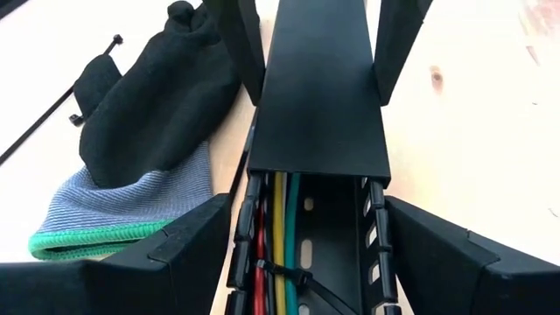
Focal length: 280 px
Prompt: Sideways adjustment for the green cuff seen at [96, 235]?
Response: Left by 8.7 cm

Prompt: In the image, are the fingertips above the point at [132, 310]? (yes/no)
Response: Yes

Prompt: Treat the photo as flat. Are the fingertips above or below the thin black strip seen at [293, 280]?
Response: Above

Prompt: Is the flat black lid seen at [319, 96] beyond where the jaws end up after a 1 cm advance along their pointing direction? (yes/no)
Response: Yes

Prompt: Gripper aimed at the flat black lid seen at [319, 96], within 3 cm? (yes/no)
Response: No

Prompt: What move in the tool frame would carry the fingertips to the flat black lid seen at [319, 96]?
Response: Right by 0.5 cm, up by 4.0 cm, forward by 2.4 cm

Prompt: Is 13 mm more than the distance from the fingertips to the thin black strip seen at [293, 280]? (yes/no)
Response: No

